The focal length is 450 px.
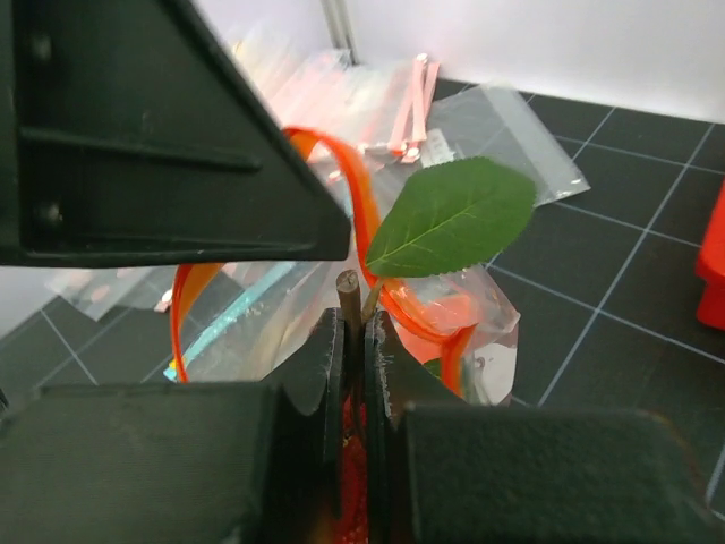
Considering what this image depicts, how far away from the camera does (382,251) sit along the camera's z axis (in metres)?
0.14

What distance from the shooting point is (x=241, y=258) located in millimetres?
108

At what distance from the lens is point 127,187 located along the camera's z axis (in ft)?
0.30

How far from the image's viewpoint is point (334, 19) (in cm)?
76.1

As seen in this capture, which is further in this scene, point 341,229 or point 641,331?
point 641,331

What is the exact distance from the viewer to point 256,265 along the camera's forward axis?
0.48 meters

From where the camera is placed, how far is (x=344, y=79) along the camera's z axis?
2.308 feet

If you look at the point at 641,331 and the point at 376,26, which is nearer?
the point at 641,331

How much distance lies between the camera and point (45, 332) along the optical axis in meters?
0.51

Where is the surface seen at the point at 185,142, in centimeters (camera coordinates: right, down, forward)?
(-3.9, -2.8, 9.5)

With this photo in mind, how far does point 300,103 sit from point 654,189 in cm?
47.3

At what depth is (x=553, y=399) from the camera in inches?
13.12

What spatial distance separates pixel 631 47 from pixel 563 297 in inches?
13.21

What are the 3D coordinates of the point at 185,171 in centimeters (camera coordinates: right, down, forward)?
(-3.9, -2.2, 9.7)

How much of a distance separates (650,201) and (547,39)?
0.875 ft

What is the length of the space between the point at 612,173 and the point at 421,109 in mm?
255

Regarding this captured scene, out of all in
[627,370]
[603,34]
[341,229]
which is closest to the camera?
[341,229]

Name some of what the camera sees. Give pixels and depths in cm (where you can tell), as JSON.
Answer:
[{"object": "green leaf", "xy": [453, 217]}, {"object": "brown stem", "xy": [349, 289], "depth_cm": 12.4}, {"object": "zipper", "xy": [363, 193]}]
